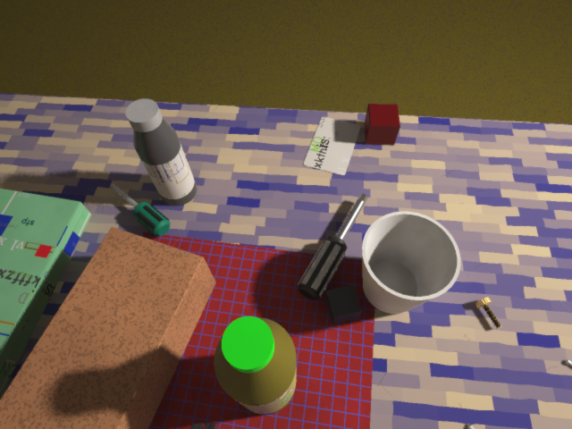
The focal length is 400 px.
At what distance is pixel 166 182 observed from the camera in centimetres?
43.3

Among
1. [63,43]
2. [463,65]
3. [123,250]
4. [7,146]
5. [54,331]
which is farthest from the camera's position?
[63,43]

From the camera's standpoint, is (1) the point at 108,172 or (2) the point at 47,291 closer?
(2) the point at 47,291

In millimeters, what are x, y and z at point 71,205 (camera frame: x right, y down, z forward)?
(-239, -10, 445)

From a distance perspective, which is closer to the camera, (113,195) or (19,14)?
(113,195)

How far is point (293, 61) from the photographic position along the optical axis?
1953 millimetres

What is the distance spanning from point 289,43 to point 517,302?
6.185 feet

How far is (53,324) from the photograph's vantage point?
0.338 m

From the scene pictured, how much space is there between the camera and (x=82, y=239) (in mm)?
456

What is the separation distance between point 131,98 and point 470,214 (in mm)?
1751

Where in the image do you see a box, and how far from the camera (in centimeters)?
(112,340), 33.1 centimeters

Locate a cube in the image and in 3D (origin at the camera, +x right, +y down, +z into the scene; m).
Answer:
(342, 304), at (0.054, 0.086, 0.384)

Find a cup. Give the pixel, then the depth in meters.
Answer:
(407, 261), 0.418 meters

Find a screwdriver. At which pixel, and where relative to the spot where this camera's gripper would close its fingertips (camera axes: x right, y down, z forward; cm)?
(328,257), offset (7.2, -3.0, 27.1)

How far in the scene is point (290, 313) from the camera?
0.408 m

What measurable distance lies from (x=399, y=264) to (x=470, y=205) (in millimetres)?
122

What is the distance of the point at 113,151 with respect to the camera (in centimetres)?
51.9

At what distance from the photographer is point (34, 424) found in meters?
0.301

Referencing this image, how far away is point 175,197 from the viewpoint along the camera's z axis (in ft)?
1.505

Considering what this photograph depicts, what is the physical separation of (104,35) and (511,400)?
2344 millimetres

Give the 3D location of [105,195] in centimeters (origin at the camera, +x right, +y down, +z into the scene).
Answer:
(-22.0, -2.3, 48.5)

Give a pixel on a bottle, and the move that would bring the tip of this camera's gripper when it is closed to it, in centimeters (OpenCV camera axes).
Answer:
(251,356), offset (0.9, 0.6, 8.8)

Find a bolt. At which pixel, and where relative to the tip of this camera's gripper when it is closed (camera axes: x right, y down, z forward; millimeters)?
(488,310), offset (230, 21, 258)
